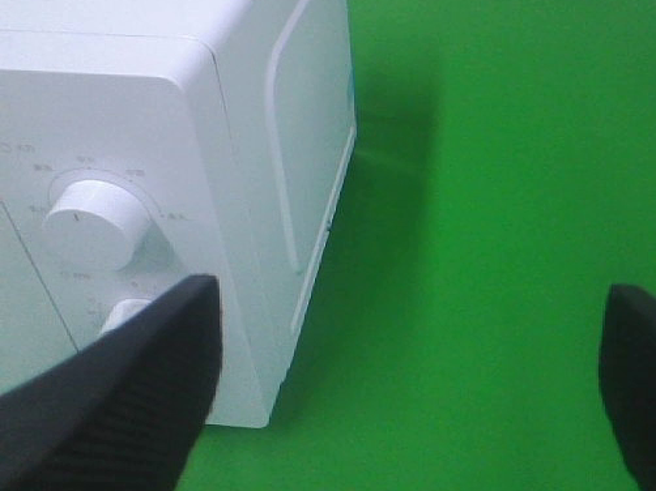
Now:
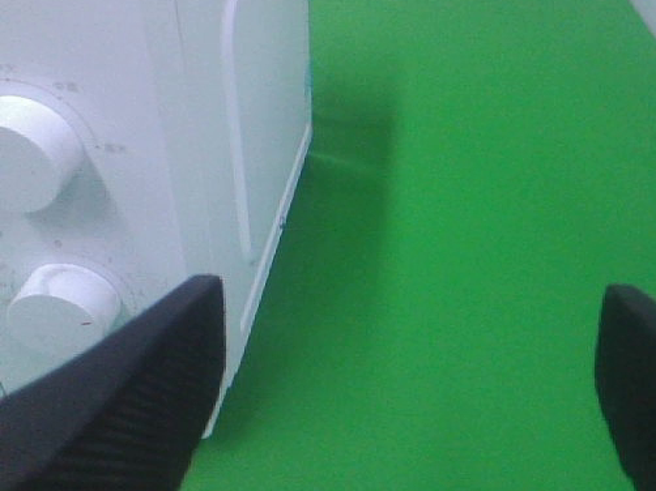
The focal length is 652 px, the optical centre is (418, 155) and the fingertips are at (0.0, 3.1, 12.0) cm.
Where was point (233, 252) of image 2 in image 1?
[281, 268]
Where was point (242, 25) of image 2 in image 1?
[283, 80]
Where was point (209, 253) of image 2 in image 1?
[259, 282]
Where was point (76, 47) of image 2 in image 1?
[141, 145]
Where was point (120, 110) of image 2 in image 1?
[179, 189]
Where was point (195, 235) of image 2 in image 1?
[245, 274]
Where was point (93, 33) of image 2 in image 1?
[154, 135]
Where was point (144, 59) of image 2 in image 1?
[196, 153]
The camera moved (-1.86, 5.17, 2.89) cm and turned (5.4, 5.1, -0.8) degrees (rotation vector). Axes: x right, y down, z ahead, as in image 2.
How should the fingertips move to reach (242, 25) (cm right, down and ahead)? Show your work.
In image 1: (283, 80)
Lens distortion: small
Without the rotation = (283, 80) rotated by (-5.4, -5.1, 0.8) degrees = (223, 139)
Disparity in y = 139 - 25 = 114 px
Pixels from centre = 139 - 155 = -16 px
Depth = (focal length * move down - pixels from centre * move ahead) / disparity = (652 * 5.17 - (-16) * 2.89) / 114 = (3370.84 - (-46.24)) / 114 = 3417.08 / 114 = 30.0 cm
Right of the camera = (x - centre x) * depth / focal length = (242 - 418) * 30.0 / 652 = -8.1 cm
Down from the camera = (y - centre y) * depth / focal length = (25 - 155) * 30.0 / 652 = -6.0 cm
Offset = (right, down, depth) - fingertips = (-8.1, -6.0, 30.0) - (0.0, 3.1, 12.0) = (-8.1, -9.1, 18.0) cm
Between the fingers? no
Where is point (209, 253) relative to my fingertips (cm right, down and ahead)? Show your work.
In image 1: (259, 282)
Lens distortion: small
Without the rotation = (259, 282) rotated by (-5.4, -5.1, 0.8) degrees = (189, 349)
Disparity in y = 349 - 253 = 96 px
Pixels from centre = 349 - 155 = 194 px
Depth = (focal length * move down - pixels from centre * move ahead) / disparity = (652 * 5.17 - 194 * 2.89) / 96 = (3370.84 - 560.66) / 96 = 2810.18 / 96 = 29.3 cm
Right of the camera = (x - centre x) * depth / focal length = (209 - 418) * 29.3 / 652 = -9.4 cm
Down from the camera = (y - centre y) * depth / focal length = (253 - 155) * 29.3 / 652 = 4.4 cm
Offset = (right, down, depth) - fingertips = (-9.4, 4.4, 29.3) - (0.0, 3.1, 12.0) = (-9.4, 1.3, 17.3) cm
Between the fingers? no
